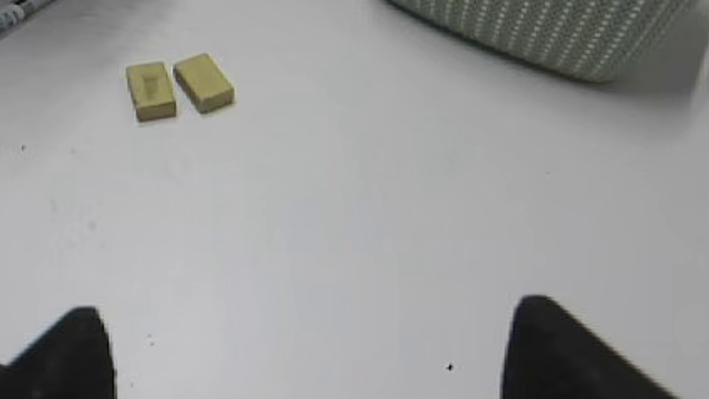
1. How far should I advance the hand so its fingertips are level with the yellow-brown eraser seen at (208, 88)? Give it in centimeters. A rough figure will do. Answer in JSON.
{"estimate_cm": 34}
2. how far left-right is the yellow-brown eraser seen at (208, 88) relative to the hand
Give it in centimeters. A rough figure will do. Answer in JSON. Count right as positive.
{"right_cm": -5}
